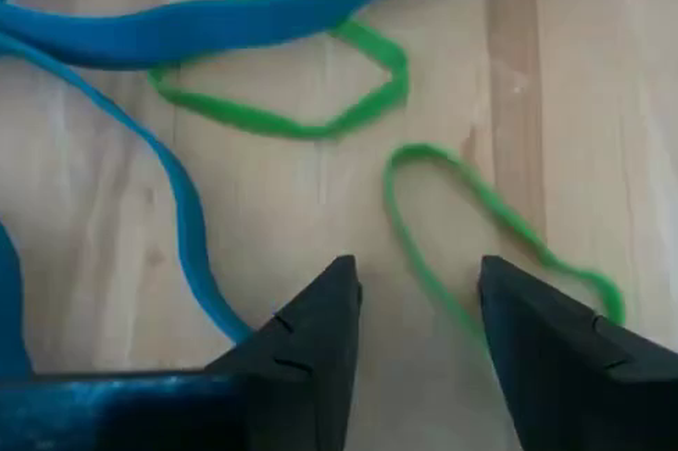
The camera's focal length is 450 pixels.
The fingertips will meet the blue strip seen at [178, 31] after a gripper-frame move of 2.3 inches to the left, 2.3 inches up and 0.9 inches forward.
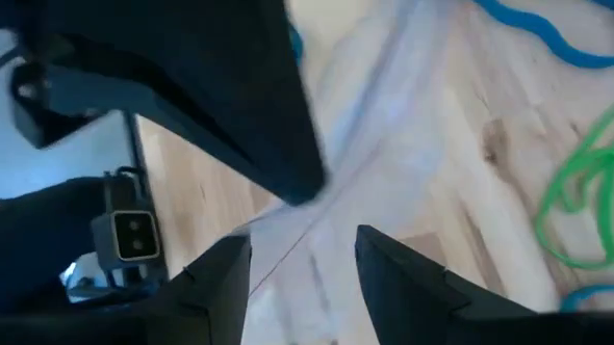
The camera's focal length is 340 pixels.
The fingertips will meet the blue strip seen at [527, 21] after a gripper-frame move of 5.8 inches to the right, 3.1 inches up and 5.5 inches forward.
